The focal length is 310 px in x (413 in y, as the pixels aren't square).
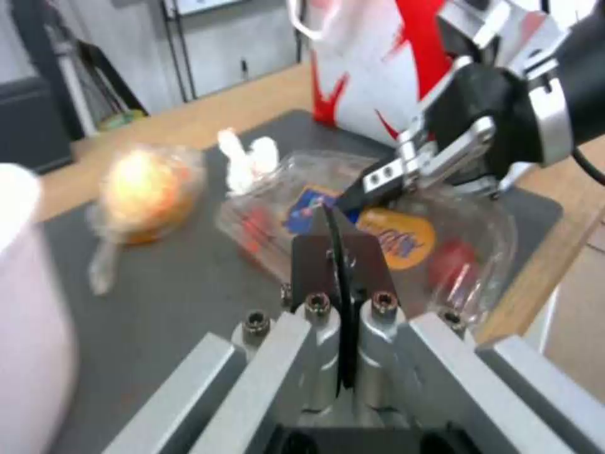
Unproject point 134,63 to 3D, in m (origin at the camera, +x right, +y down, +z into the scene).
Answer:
(-1.389, -1.022, 2.527)

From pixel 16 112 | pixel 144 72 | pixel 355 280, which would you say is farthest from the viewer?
pixel 144 72

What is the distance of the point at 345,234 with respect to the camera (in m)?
0.130

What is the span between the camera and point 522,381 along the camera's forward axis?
72mm

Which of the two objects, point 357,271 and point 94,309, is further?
point 94,309

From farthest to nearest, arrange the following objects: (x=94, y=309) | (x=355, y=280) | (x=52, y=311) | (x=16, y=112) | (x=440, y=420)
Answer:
(x=16, y=112), (x=94, y=309), (x=52, y=311), (x=355, y=280), (x=440, y=420)

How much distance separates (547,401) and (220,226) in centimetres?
27.3

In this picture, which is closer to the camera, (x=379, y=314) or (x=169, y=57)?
(x=379, y=314)

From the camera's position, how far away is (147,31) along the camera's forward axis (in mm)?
2524

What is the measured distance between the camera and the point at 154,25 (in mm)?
2540

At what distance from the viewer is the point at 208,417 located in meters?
0.073

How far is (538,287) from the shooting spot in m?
0.204

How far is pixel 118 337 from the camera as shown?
22.4cm

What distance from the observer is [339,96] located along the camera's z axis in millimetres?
387

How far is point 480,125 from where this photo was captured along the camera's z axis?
185 millimetres

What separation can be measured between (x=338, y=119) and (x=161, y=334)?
299mm

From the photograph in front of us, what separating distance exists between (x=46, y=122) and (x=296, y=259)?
0.526 meters

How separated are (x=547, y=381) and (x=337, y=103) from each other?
1.174ft

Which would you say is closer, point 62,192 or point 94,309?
point 94,309

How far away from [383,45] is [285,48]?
3.489m

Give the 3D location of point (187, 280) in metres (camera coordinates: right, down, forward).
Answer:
(-0.096, 0.033, 0.256)

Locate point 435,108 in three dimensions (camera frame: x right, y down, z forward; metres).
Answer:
(0.094, -0.063, 0.216)

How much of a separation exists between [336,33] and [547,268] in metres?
0.257
